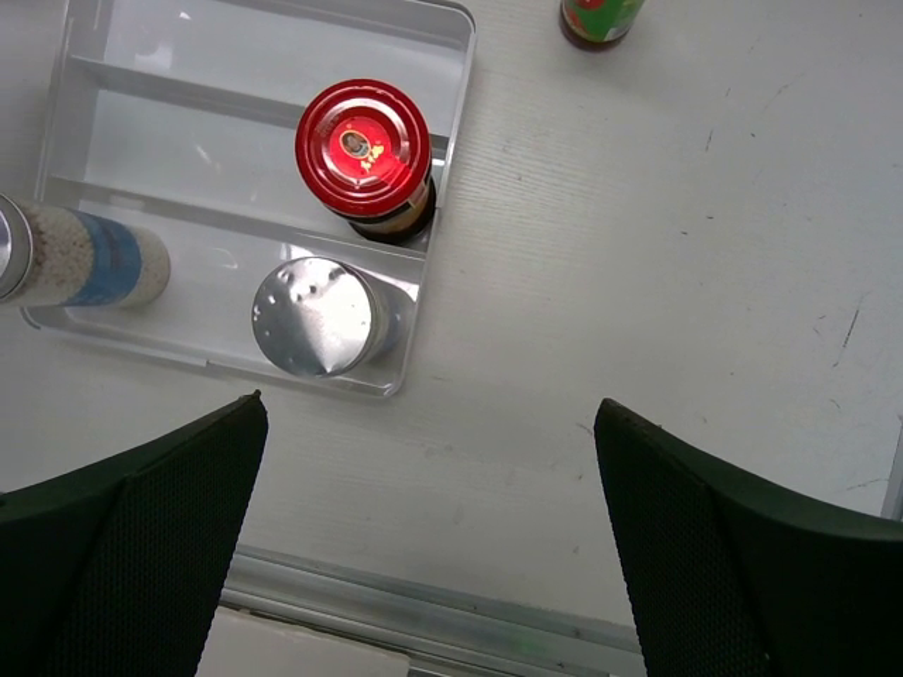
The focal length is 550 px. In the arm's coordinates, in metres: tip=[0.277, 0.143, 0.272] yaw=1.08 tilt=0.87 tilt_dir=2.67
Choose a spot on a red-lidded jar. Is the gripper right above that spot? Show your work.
Red-lidded jar: pixel (361, 141)
Spot straight below the gripper: (453, 363)
Error right in the picture ≈ -0.040 m
Error up in the picture ≈ 0.113 m
Picture right, in the arm's axes = (cos(yaw), sin(yaw)) = (cos(1.08), sin(1.08)) = (0.471, 0.882)
Picture up, in the arm's axes = (-sin(yaw), cos(yaw)) = (-0.882, 0.471)
Move = error right × picture right + error up × picture up = -0.040 × (0.471, 0.882) + 0.113 × (-0.882, 0.471) = (-0.119, 0.018) m
Target = tip + move = (0.277, 0.143) + (-0.119, 0.018) = (0.158, 0.161) m
Length of the move = √((-0.119)² + 0.018²) = 0.120 m
Lined up (within 0.02 m)? 0.120 ≥ 0.02, so no
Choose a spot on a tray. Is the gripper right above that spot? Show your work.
Tray: pixel (179, 98)
Spot straight below the gripper: (453, 363)
Error right in the picture ≈ -0.200 m
Error up in the picture ≈ 0.192 m
Picture right, in the arm's axes = (cos(yaw), sin(yaw)) = (cos(1.08), sin(1.08)) = (0.471, 0.882)
Picture up, in the arm's axes = (-sin(yaw), cos(yaw)) = (-0.882, 0.471)
Move = error right × picture right + error up × picture up = -0.200 × (0.471, 0.882) + 0.192 × (-0.882, 0.471) = (-0.264, -0.086) m
Target = tip + move = (0.277, 0.143) + (-0.264, -0.086) = (0.013, 0.057) m
Length of the move = √((-0.264)² + (-0.086)²) = 0.278 m
Lined up (within 0.02 m)? 0.278 ≥ 0.02, so no
